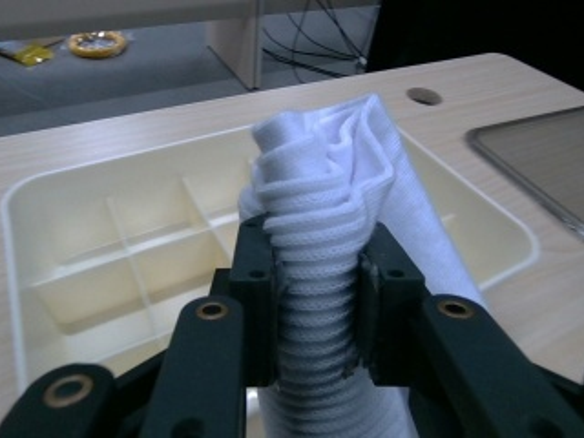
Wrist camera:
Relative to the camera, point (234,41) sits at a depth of 1.794m.
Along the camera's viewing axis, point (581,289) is 0.333m out.
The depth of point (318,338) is 0.090m.
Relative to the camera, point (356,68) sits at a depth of 2.021m.
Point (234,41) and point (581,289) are 1.772m apart.
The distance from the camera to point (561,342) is 0.295m.
